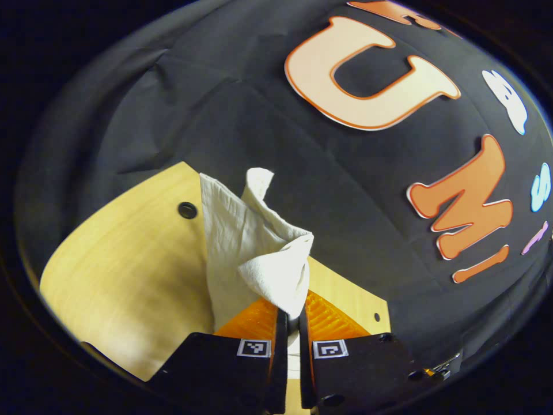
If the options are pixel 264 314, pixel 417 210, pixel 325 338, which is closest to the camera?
pixel 325 338

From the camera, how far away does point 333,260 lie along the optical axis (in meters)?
0.602

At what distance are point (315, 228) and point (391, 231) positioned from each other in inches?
8.91

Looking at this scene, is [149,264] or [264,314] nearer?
[264,314]

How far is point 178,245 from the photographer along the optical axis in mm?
371

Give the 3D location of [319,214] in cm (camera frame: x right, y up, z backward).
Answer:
(11.7, -2.1, -49.3)

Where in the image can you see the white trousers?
(246, 248)

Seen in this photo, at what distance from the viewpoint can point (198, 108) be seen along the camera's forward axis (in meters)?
0.374

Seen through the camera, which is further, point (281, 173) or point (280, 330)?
point (281, 173)

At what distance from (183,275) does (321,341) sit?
1.172 ft

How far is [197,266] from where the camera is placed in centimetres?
36.7

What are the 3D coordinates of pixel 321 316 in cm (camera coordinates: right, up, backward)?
(2.4, -7.2, -8.7)

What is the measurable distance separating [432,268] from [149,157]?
1.007 metres

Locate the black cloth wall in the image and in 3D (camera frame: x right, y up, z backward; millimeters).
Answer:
[280,173], at (10, 98, -455)

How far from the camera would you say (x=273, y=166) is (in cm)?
44.8

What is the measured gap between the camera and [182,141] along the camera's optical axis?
17.69 inches

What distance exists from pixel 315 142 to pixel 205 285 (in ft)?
1.402

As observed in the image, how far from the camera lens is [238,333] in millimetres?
71

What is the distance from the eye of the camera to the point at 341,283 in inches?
24.74
